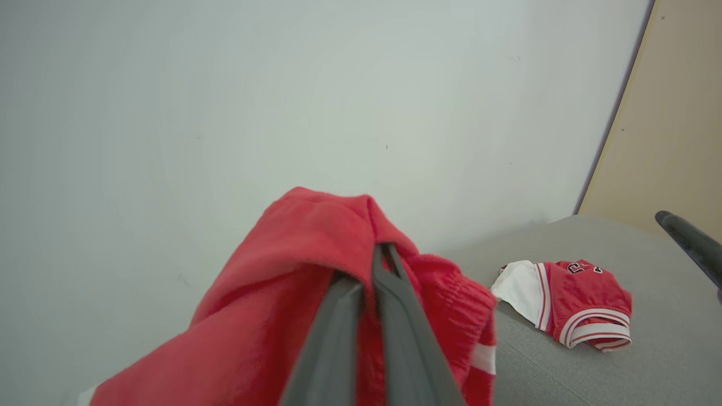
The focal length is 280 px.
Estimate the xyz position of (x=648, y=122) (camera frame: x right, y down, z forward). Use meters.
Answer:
(1.278, -0.414, 1.147)

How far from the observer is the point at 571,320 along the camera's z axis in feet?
1.46

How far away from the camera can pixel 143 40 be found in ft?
1.09

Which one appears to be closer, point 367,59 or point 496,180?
point 367,59

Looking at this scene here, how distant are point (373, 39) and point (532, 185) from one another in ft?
2.96

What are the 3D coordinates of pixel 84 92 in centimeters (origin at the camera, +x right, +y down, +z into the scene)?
(-33.6, -15.1, 31.7)

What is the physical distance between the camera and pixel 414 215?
0.75 m

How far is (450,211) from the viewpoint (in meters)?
0.84

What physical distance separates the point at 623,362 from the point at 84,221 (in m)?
0.83

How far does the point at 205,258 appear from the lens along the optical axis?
0.47 m

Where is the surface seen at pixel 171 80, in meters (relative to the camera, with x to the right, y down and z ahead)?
(-0.256, -0.183, 0.363)

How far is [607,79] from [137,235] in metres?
1.71

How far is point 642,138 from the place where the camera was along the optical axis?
1.17m

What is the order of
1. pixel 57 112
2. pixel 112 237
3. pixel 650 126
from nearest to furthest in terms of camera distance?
pixel 57 112, pixel 112 237, pixel 650 126

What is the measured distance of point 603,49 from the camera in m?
1.02

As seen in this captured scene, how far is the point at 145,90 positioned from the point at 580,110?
4.664 feet

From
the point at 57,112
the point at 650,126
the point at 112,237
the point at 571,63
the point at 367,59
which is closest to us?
the point at 57,112

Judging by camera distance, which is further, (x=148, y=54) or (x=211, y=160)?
(x=211, y=160)

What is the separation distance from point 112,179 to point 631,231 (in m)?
1.45

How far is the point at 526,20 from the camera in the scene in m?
0.71

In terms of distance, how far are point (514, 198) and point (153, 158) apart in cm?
109.5

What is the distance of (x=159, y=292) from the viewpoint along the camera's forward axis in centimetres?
44.8

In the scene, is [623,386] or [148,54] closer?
[148,54]
